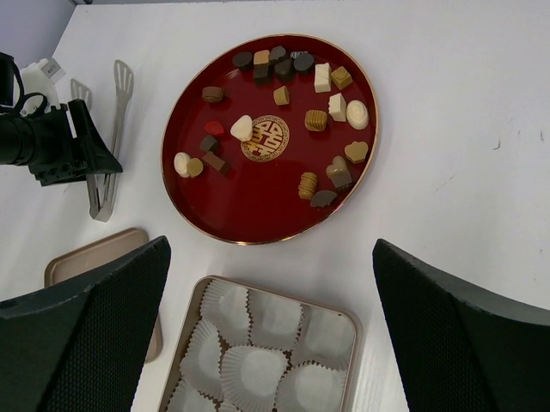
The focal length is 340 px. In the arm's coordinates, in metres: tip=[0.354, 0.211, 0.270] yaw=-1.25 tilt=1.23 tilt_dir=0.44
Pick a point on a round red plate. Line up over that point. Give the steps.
Round red plate: pixel (258, 219)
Where the gripper would land: (347, 291)
Error right in the picture ~ -0.104 m
Error up in the picture ~ 0.089 m
Picture right, in the arm's axes = (cos(yaw), sin(yaw)) = (cos(-1.25), sin(-1.25)) = (0.315, -0.949)
Picture up, in the arm's axes = (-sin(yaw), cos(yaw)) = (0.949, 0.315)
Move = error right * picture right + error up * picture up = -0.104 * (0.315, -0.949) + 0.089 * (0.949, 0.315) = (0.052, 0.127) m
Goal = tip + move = (0.354, 0.211) + (0.052, 0.127) = (0.406, 0.338) m
Length of the move = sqrt(0.052**2 + 0.127**2) = 0.137 m
Already lined up (within 0.02 m)? 0.137 >= 0.02, so no
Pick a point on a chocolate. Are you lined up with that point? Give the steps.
Chocolate: pixel (314, 120)
Where the gripper would land: (347, 291)
Error right in the picture ~ -0.024 m
Error up in the picture ~ 0.204 m
Picture right, in the arm's axes = (cos(yaw), sin(yaw)) = (cos(-1.25), sin(-1.25)) = (0.315, -0.949)
Picture up, in the arm's axes = (-sin(yaw), cos(yaw)) = (0.949, 0.315)
Move = error right * picture right + error up * picture up = -0.024 * (0.315, -0.949) + 0.204 * (0.949, 0.315) = (0.186, 0.087) m
Goal = tip + move = (0.354, 0.211) + (0.186, 0.087) = (0.540, 0.298) m
Length of the move = sqrt(0.186**2 + 0.087**2) = 0.205 m
Lined up (within 0.02 m)? 0.205 >= 0.02, so no
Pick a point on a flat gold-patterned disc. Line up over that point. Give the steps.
Flat gold-patterned disc: pixel (265, 137)
Where the gripper would land: (347, 291)
Error right in the picture ~ -0.097 m
Error up in the picture ~ 0.204 m
Picture right, in the arm's axes = (cos(yaw), sin(yaw)) = (cos(-1.25), sin(-1.25)) = (0.315, -0.949)
Picture up, in the arm's axes = (-sin(yaw), cos(yaw)) = (0.949, 0.315)
Move = error right * picture right + error up * picture up = -0.097 * (0.315, -0.949) + 0.204 * (0.949, 0.315) = (0.163, 0.156) m
Goal = tip + move = (0.354, 0.211) + (0.163, 0.156) = (0.517, 0.367) m
Length of the move = sqrt(0.163**2 + 0.156**2) = 0.226 m
Already lined up (within 0.02 m)? 0.226 >= 0.02, so no
